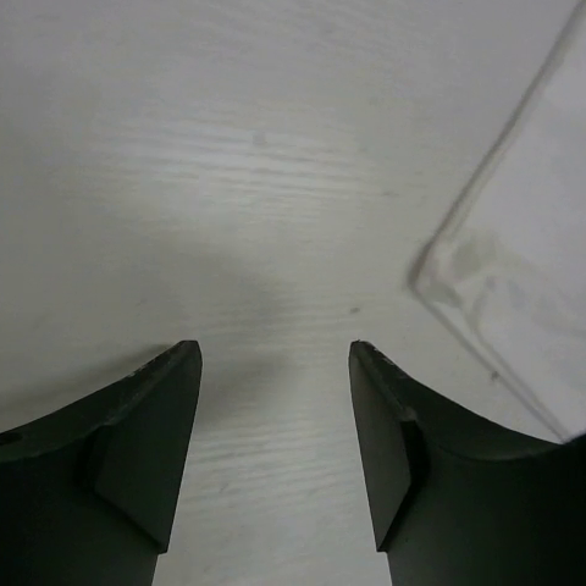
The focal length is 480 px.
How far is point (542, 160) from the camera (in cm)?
23.3
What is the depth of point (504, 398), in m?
0.23
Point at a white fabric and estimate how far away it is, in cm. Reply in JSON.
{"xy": [556, 269], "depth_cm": 24.3}
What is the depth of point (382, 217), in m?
0.19
